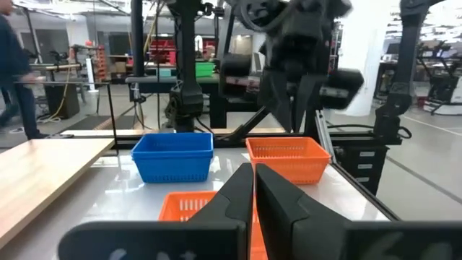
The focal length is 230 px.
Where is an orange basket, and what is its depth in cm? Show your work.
Position in the image: (304, 163)
Opposite edges: (250, 160), (328, 160)
Size in the image = 328 - 250 = 78 px
Physical size ~ 14.6 cm
Depth = focal length * physical size / size in the image = 230 * 14.6 / 78 = 43.1 cm
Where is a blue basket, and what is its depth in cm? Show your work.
Position in the image: (172, 156)
Opposite edges: (132, 157), (211, 157)
Size in the image = 211 - 132 = 79 px
Physical size ~ 14.4 cm
Depth = focal length * physical size / size in the image = 230 * 14.4 / 79 = 41.9 cm
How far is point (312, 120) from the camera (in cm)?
63.8
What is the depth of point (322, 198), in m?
0.430
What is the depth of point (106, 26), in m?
3.313
